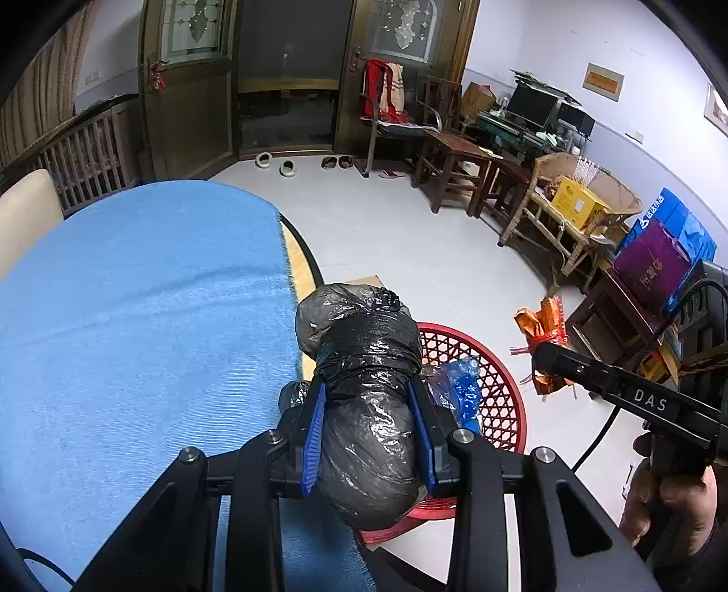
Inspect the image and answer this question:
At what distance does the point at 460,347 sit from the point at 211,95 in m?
2.299

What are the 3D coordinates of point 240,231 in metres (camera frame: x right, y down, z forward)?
(-0.177, -0.118, 0.366)

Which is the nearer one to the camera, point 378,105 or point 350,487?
point 350,487

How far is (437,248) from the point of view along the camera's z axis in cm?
151.0

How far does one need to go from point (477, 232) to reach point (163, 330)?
1.867 metres

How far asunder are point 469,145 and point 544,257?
3.188 feet

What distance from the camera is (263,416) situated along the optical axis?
209mm

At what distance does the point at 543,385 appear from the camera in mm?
163

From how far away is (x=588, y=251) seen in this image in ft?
3.717

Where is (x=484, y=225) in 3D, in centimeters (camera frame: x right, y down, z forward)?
(88.0, -62.8, 180.8)

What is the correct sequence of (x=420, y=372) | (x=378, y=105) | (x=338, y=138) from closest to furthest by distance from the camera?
(x=420, y=372), (x=378, y=105), (x=338, y=138)

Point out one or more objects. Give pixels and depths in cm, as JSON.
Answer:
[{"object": "black trash bag", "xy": [364, 364], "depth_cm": 10.6}, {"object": "wicker bench", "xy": [568, 219], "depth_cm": 116.1}, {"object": "red basket", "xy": [495, 392], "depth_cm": 34.2}, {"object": "blue-covered table", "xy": [137, 296], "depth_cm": 26.3}, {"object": "stool", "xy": [454, 173], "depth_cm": 158.4}]

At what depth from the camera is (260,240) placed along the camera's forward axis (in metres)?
0.357

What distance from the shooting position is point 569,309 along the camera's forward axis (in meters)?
1.350

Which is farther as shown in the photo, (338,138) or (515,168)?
(338,138)

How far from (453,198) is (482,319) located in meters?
1.261

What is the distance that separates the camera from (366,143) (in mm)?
2279

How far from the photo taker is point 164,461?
16.4 centimetres
